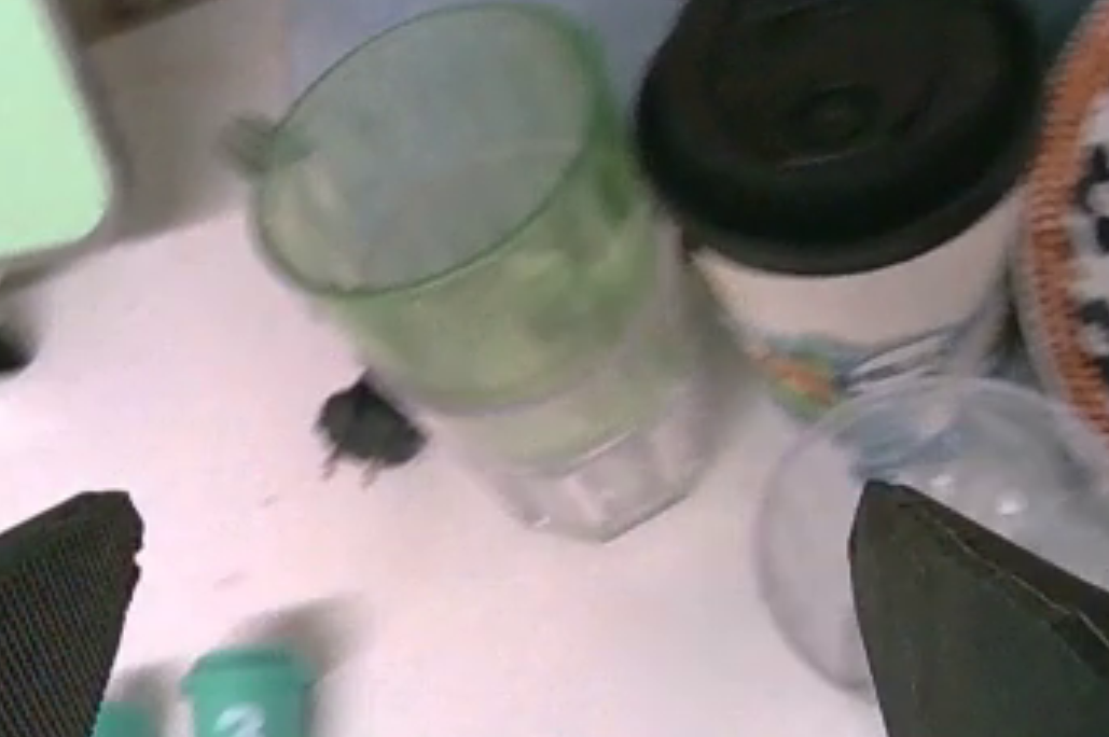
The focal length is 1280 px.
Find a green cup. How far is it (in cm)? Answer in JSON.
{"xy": [470, 250], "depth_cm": 27.1}
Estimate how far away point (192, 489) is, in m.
0.420
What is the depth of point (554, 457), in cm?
31.2
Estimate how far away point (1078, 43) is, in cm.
29.5
